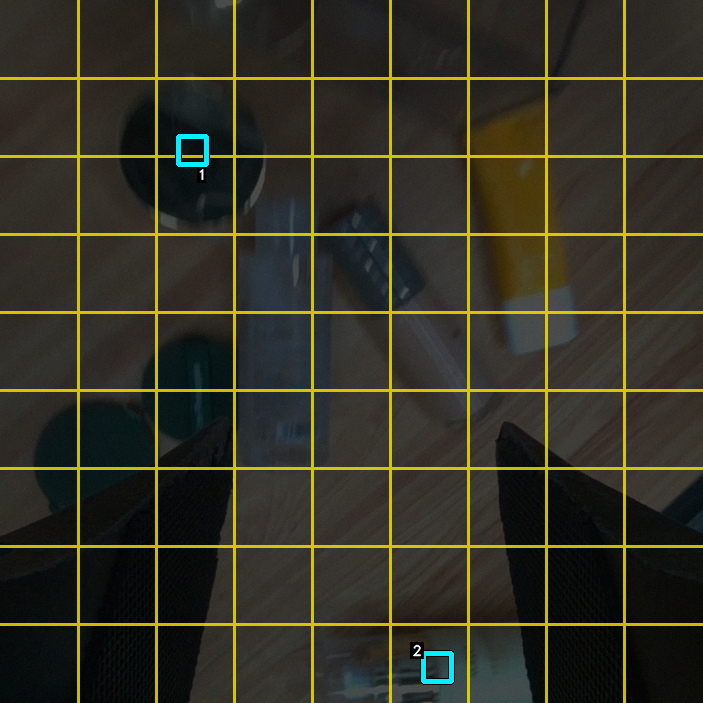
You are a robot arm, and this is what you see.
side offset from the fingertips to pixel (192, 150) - Left 66 millimeters.
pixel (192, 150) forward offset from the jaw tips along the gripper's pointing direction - 131 millimeters.
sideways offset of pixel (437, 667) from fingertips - Right 36 millimeters.
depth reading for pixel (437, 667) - 314 millimeters.
